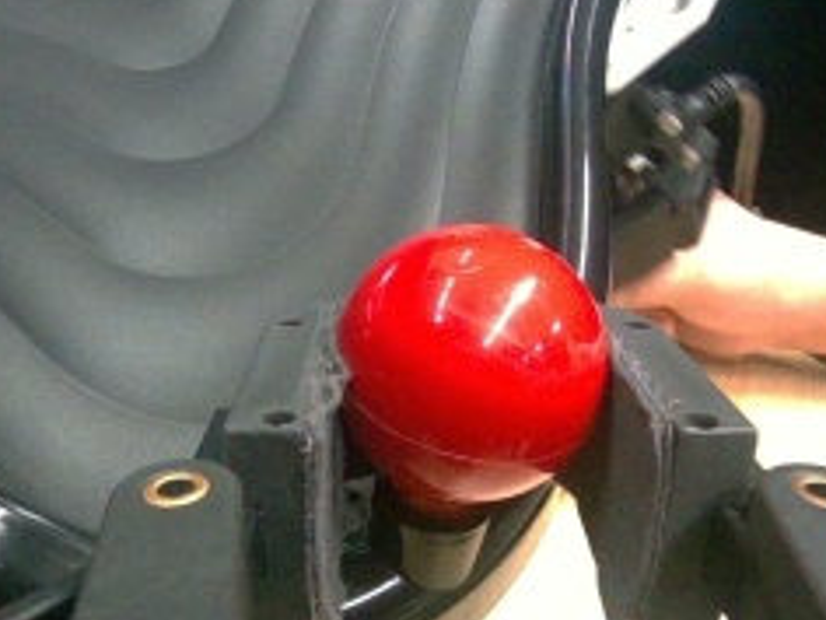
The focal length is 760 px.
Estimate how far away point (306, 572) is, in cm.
8.0
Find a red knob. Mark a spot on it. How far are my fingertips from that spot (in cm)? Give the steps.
Where the fingertips would meet: pixel (449, 394), depth ≈ 11.4 cm
Red knob: pixel (474, 359), depth ≈ 8.2 cm
Ahead = object depth - fingertip depth = 8.2 - 11.4 = -3.2 cm
Right of the fingertips ≈ 0.0 cm
Down from the fingertips ≈ -0.6 cm
Distance = √(ahead² + right² + down²) = √((-3.2)² + 0.0² + (-0.6)²) = 3.3 cm
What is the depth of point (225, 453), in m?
0.077
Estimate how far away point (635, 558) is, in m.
0.081
